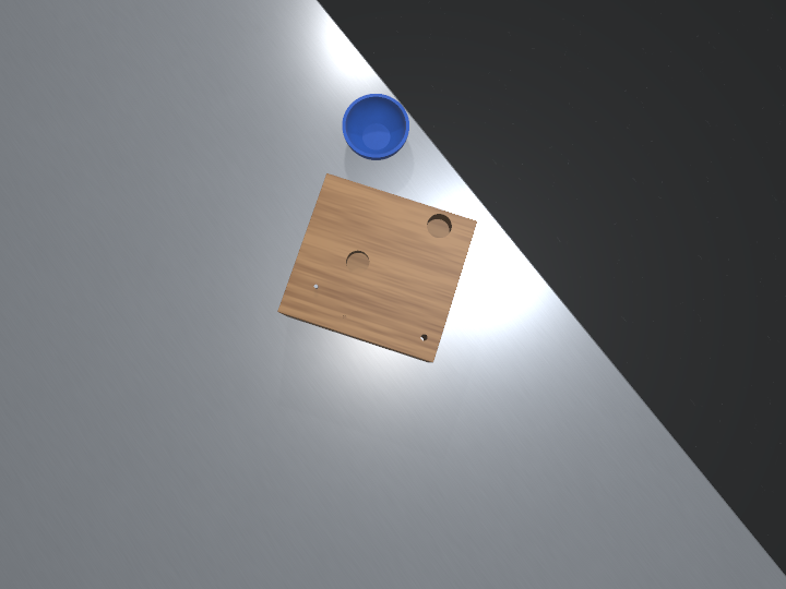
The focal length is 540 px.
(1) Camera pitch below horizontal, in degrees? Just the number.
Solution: 83
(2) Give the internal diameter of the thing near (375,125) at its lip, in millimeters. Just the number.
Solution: 76
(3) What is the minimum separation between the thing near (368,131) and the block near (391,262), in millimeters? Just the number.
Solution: 45
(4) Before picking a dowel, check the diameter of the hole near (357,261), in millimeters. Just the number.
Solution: 27
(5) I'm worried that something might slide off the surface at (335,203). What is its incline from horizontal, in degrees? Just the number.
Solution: 0
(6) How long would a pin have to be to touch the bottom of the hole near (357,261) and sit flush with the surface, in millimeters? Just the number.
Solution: 13
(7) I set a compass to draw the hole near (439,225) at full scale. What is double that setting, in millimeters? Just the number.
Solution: 29
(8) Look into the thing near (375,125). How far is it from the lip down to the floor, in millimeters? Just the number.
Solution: 34
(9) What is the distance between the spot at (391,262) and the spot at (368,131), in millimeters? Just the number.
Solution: 199
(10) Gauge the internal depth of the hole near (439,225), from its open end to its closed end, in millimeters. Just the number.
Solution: 23
